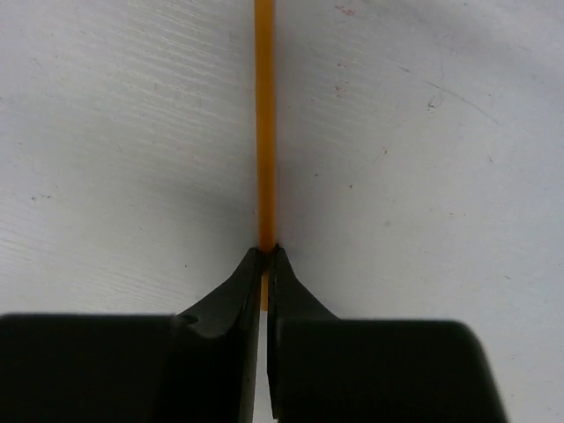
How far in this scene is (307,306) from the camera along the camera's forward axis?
85 mm

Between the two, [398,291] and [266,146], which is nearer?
[266,146]

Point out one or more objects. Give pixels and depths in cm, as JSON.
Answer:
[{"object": "orange chopstick", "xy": [265, 115], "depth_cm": 11.3}]

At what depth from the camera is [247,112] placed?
0.368 ft

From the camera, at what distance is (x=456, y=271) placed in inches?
6.00

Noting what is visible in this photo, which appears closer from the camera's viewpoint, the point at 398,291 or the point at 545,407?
the point at 398,291

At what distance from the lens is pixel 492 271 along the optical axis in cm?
15.2

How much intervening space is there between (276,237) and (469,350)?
0.366 ft

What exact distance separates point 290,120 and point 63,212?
9.7cm

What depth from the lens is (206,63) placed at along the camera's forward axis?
10.4 centimetres

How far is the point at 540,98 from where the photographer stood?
10.9 centimetres

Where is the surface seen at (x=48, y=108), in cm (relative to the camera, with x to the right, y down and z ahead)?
(-7.7, -3.5, 11.2)

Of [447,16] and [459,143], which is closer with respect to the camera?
[447,16]

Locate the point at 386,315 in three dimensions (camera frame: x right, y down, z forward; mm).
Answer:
(51, 48, 169)

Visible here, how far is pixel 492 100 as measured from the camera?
10.9 centimetres

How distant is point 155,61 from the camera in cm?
10.4

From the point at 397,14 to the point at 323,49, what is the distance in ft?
0.073

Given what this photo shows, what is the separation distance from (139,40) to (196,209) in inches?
2.37
